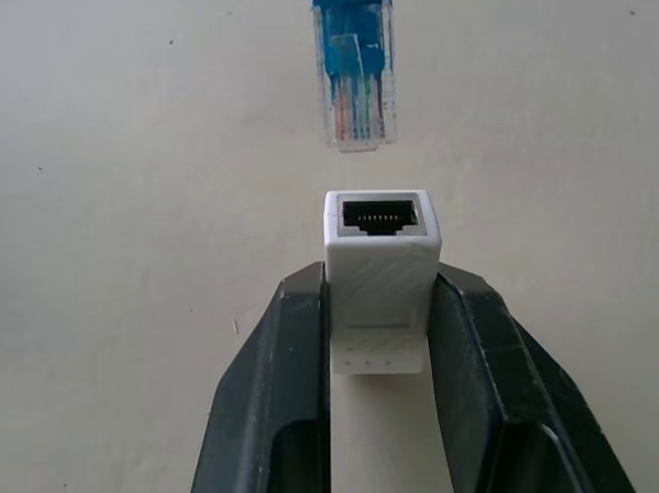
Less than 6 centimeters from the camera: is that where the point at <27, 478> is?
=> no
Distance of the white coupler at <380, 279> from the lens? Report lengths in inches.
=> 3.5 inches
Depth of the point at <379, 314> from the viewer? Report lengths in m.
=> 0.093 meters
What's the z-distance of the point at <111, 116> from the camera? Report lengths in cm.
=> 13.7 centimeters
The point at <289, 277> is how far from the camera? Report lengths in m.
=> 0.091 meters
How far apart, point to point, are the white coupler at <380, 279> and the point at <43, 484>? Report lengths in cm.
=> 7.2 centimeters
